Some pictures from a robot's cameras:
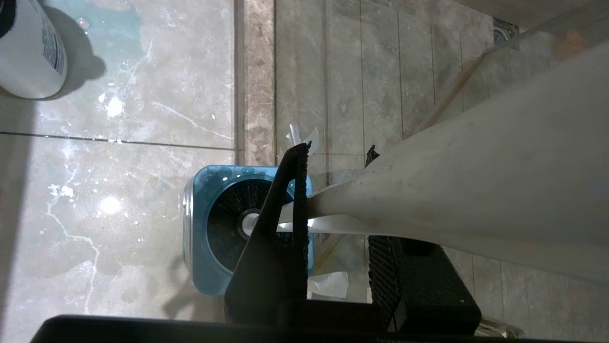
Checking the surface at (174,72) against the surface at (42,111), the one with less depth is the surface at (42,111).
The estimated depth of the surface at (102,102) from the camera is 360 mm.
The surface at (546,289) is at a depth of 663 mm.
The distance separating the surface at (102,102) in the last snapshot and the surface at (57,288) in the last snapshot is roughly 213 mm.
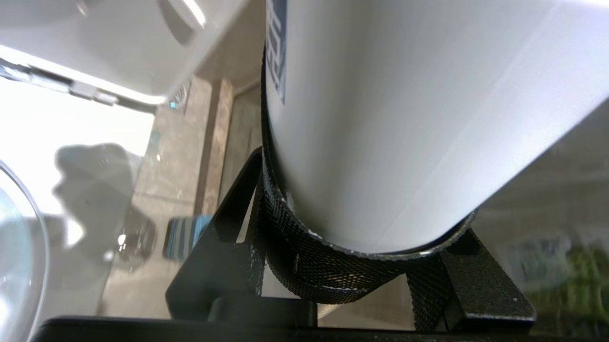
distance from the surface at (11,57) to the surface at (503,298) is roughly 387 mm
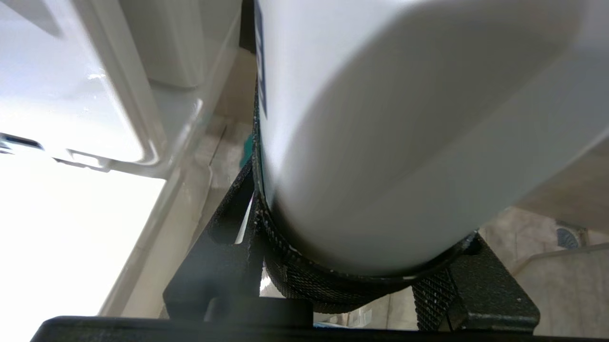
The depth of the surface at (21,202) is 269 mm.
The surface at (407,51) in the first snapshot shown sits 566 mm from the camera.
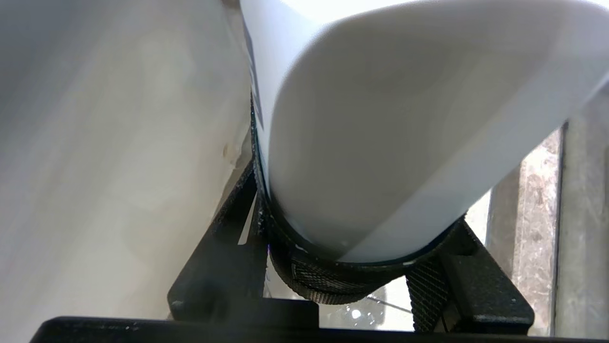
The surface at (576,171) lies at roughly 352 mm from the camera.
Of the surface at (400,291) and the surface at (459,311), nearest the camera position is the surface at (459,311).
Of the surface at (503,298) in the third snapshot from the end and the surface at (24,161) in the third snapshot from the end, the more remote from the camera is the surface at (24,161) in the third snapshot from the end.
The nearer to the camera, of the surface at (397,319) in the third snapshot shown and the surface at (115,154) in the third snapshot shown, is the surface at (115,154) in the third snapshot shown.
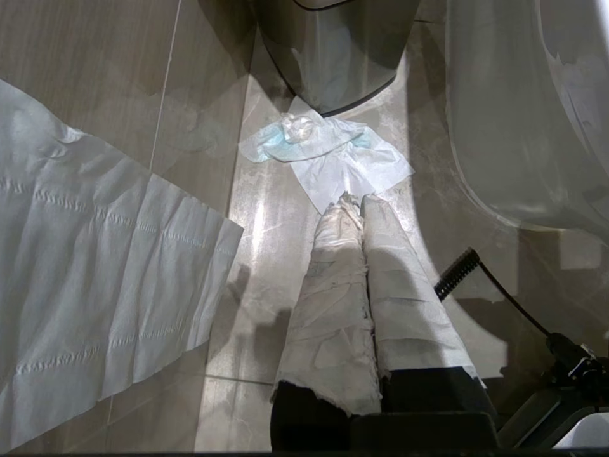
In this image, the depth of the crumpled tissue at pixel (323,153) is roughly 660 mm.
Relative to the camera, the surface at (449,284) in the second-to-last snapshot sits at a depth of 75 mm.
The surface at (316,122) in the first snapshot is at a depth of 466 mm.
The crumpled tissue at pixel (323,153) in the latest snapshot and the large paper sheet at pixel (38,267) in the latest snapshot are 563 mm apart.
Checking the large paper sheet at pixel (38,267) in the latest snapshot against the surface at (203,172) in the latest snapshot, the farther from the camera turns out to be the surface at (203,172) in the latest snapshot.
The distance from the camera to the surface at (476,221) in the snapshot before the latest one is 372 mm.
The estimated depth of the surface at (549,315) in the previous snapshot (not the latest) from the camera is 291 mm.
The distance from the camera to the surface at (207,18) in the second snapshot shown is 252 mm.
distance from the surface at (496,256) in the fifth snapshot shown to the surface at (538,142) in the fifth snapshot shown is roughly 249 mm
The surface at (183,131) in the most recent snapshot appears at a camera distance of 464 mm.
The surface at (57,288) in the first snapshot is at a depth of 325 mm.
